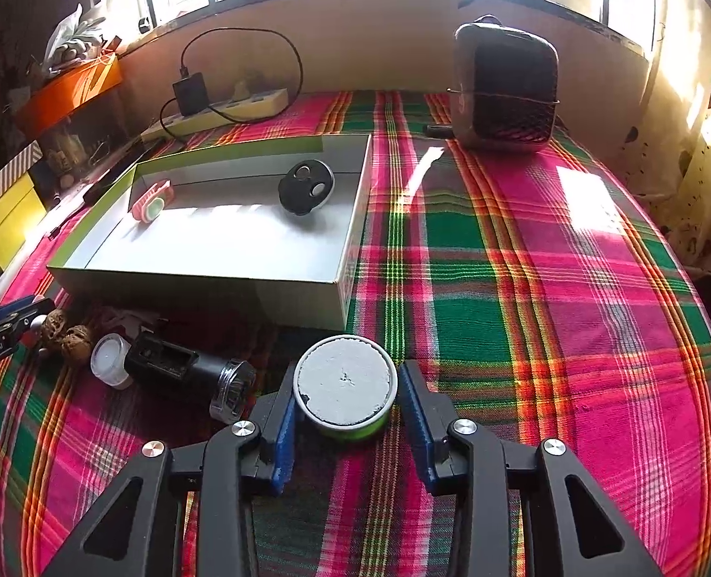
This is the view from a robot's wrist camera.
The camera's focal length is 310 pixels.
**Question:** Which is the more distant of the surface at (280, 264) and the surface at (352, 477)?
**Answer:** The surface at (280, 264).

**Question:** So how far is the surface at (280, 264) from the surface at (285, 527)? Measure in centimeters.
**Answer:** 13.7 centimetres.

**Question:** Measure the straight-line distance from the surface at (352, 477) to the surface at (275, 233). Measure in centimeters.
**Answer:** 15.0 centimetres.

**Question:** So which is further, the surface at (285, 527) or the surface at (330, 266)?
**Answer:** The surface at (330, 266).

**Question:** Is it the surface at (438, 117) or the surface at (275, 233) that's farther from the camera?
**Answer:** The surface at (438, 117).

